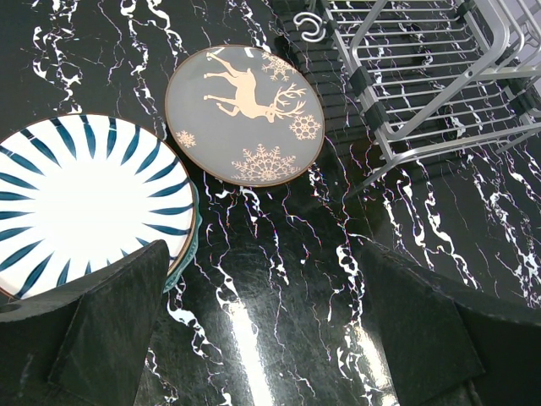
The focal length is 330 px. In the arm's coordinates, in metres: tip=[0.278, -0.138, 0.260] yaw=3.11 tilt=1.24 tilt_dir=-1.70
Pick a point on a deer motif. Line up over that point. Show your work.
Deer motif: pixel (247, 112)
Spot straight below the gripper: (208, 296)
Error right in the picture ≈ 0.031 m
Error up in the picture ≈ 0.242 m
Picture right, in the arm's axes = (cos(yaw), sin(yaw)) = (cos(3.11), sin(3.11)) = (-1.000, 0.032)
Picture up, in the arm's axes = (-sin(yaw), cos(yaw)) = (-0.032, -1.000)
Move = error right × picture right + error up × picture up = 0.031 × (-1.000, 0.032) + 0.242 × (-0.032, -1.000) = (-0.039, -0.241) m
Goal = tip + move = (0.278, -0.138) + (-0.039, -0.241) = (0.239, -0.379) m
Length of the move = √((-0.039)² + (-0.241)²) = 0.244 m
Lined up already (within 0.02 m)? 0.244 ≥ 0.02, so no
